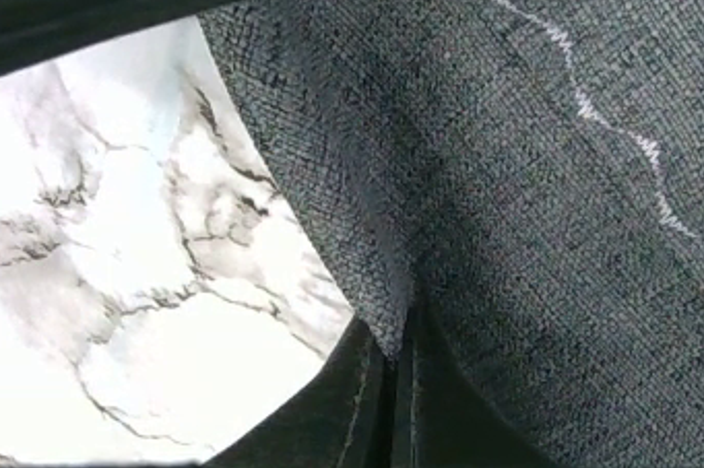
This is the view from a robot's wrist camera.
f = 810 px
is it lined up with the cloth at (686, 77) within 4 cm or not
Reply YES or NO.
NO
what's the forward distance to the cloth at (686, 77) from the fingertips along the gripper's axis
Approx. 1.2 cm.
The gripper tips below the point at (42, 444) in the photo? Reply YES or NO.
NO.
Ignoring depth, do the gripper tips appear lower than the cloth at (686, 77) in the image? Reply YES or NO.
YES.
